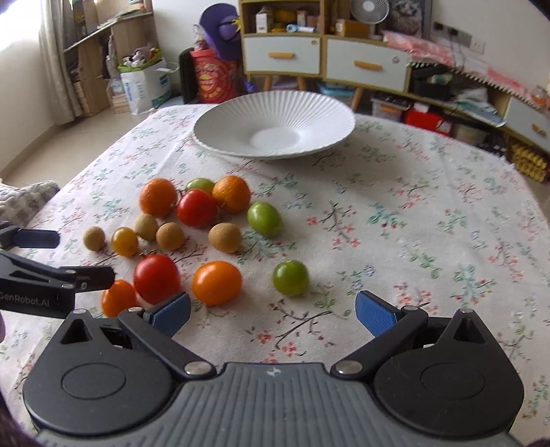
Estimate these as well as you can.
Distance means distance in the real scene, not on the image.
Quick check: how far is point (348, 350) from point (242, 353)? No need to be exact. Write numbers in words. seven centimetres
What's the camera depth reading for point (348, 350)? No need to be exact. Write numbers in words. sixteen centimetres
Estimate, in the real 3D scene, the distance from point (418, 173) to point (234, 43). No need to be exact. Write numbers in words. one hundred twenty-one centimetres
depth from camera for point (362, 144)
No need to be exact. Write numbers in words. thirty-three centimetres
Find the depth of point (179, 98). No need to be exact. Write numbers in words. one hundred thirty-six centimetres
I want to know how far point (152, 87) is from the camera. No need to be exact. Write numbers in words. one hundred twenty-five centimetres
